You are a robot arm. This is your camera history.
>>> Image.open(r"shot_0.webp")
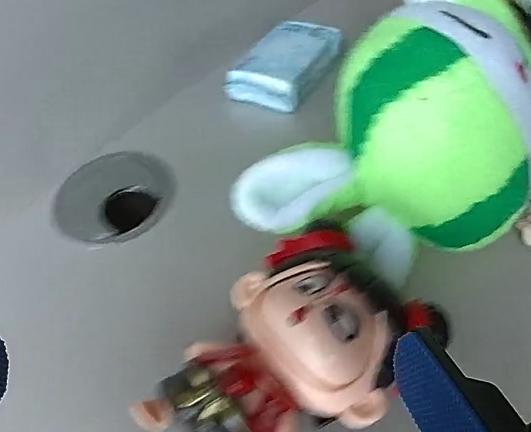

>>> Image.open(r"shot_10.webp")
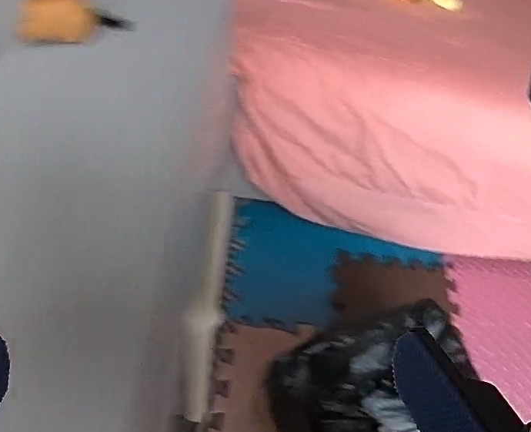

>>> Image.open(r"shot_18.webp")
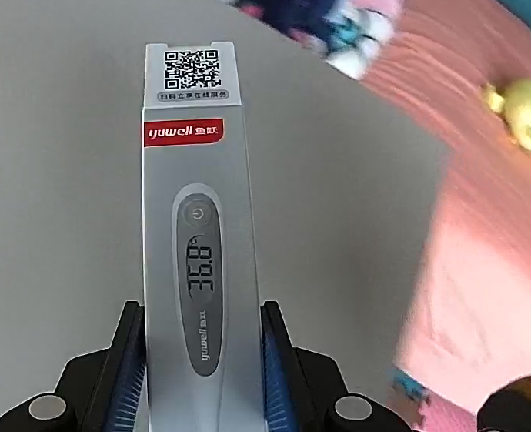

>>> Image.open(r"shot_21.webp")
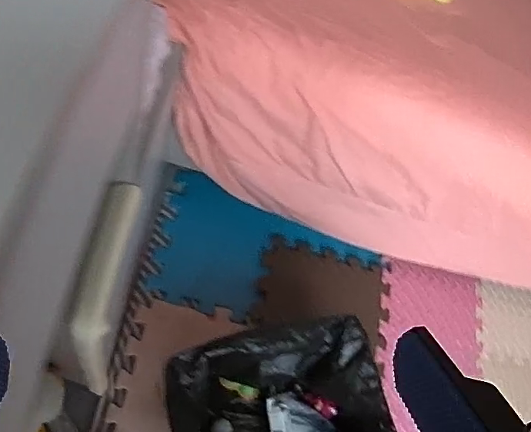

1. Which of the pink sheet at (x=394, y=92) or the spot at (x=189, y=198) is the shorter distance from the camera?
The pink sheet at (x=394, y=92).
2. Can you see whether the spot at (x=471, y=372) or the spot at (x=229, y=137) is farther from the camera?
The spot at (x=471, y=372).
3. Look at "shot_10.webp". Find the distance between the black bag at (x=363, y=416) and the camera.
Approximately 81.5 cm.
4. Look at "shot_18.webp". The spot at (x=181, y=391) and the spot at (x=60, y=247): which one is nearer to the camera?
The spot at (x=181, y=391).
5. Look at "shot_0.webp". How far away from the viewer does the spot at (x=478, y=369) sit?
Approximately 17.0 cm.
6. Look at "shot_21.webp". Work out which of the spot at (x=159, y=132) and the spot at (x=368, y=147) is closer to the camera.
The spot at (x=159, y=132).
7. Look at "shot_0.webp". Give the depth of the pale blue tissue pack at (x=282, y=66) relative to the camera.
Approximately 26.7 cm.
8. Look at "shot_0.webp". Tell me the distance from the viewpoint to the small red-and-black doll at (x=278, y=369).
Approximately 13.7 cm.
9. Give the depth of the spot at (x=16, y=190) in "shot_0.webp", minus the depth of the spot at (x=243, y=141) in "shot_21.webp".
-59.8 cm.
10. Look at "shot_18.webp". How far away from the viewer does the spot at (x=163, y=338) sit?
Approximately 9.7 cm.
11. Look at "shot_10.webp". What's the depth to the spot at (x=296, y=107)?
Approximately 82.9 cm.
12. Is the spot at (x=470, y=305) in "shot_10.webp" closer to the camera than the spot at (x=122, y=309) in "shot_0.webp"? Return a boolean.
False
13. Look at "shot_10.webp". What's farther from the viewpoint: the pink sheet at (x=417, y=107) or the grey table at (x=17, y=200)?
The pink sheet.
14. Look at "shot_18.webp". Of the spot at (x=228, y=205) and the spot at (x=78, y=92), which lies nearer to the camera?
The spot at (x=228, y=205).
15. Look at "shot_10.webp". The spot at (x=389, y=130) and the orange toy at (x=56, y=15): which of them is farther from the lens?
The spot at (x=389, y=130).
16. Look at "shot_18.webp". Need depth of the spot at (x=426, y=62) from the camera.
Approximately 95.2 cm.
